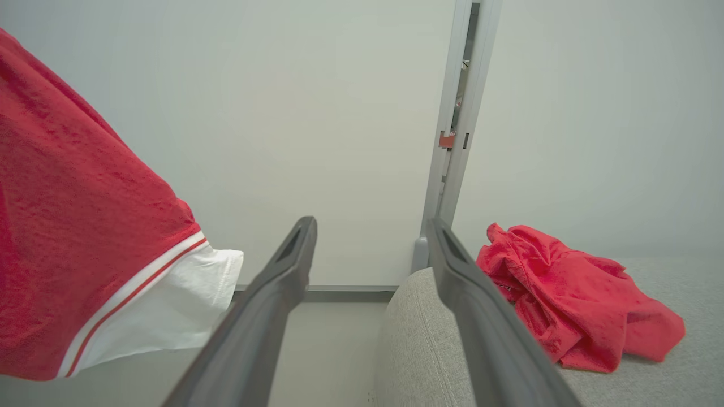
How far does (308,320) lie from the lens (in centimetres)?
71.3

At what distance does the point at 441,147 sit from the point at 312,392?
59.4 centimetres

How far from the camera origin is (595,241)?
2.143 ft

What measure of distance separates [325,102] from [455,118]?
0.865 ft

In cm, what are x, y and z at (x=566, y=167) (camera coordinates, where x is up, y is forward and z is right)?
(8.0, 59.2, 44.9)

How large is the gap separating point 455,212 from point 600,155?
13.32 inches

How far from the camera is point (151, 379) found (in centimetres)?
55.4

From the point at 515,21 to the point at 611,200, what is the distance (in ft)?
1.509

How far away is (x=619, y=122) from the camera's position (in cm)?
56.0

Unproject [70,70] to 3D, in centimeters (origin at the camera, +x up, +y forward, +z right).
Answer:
(24.6, 46.9, -53.5)

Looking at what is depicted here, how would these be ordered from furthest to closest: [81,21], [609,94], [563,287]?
[609,94], [81,21], [563,287]

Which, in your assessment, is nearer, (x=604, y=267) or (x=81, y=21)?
(x=604, y=267)

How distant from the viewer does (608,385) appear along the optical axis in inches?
8.91

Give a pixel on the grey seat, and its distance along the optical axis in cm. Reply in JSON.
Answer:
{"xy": [418, 340], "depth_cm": 33.3}

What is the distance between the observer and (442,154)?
22.95 inches

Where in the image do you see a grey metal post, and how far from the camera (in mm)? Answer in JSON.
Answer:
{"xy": [460, 142], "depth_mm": 573}

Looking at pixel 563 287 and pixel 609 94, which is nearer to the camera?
pixel 563 287

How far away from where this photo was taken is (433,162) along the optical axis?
587mm

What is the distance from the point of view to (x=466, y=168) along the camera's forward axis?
589mm
